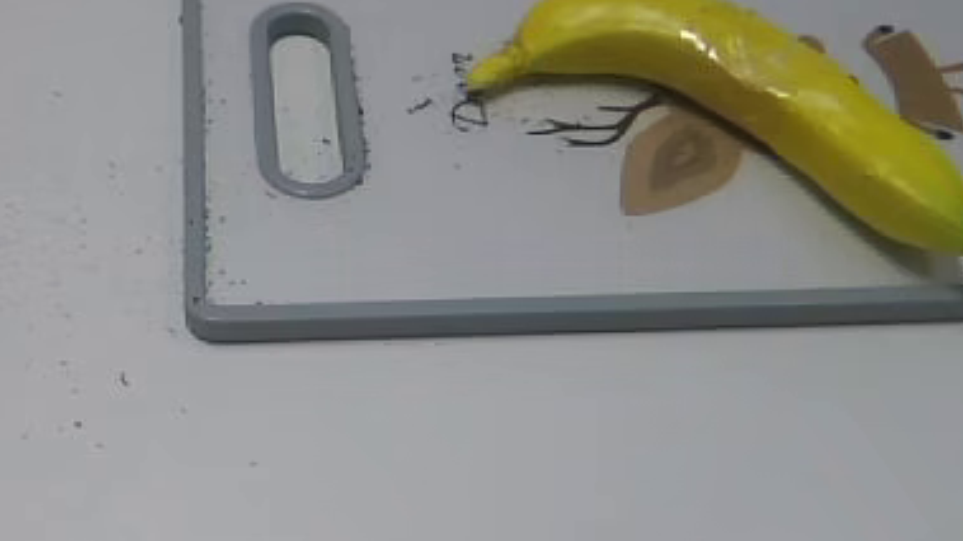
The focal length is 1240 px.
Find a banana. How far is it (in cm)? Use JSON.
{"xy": [692, 41], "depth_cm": 46.7}
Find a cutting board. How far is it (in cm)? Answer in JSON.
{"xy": [550, 207], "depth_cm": 45.6}
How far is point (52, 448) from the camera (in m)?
0.394
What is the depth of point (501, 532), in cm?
37.6
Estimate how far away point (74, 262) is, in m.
0.443
